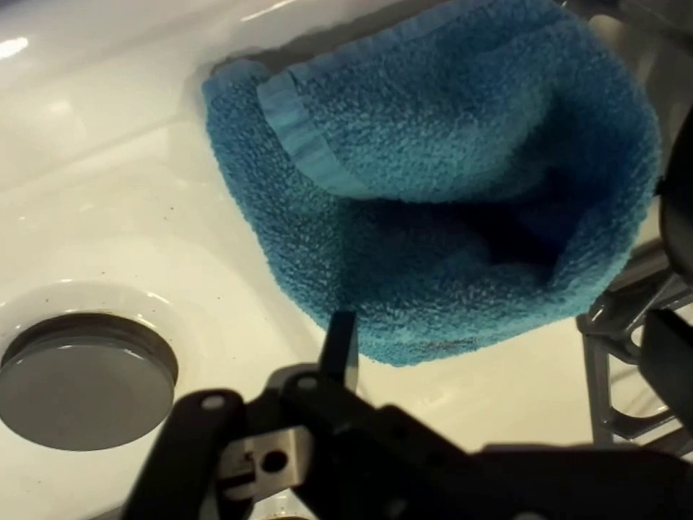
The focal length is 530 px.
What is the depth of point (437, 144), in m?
0.18
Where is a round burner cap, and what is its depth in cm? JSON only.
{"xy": [84, 398], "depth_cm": 26.8}
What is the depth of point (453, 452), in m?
0.09
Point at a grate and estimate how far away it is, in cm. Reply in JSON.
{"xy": [594, 382], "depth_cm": 40.2}
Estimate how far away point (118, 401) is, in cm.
27.6
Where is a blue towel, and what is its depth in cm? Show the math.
Position in the image: (426, 167)
Edge pixels: (256, 233), (656, 121)
Apparent size = sqrt((656 - 256)**2 + (233 - 121)**2) = 415 px
True size ~ 14.2 cm
Depth = focal length * true size / apparent size = 530 * 14.2 / 415 = 18.1 cm
